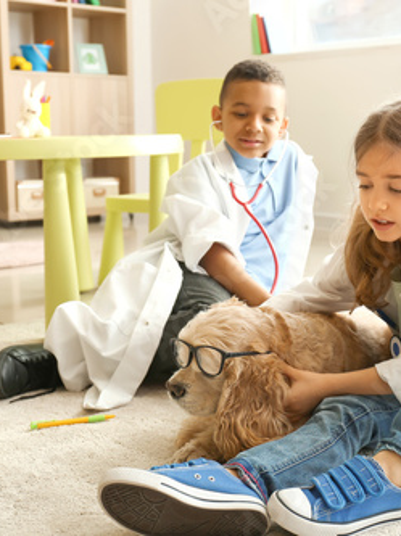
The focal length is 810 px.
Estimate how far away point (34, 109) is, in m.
2.137
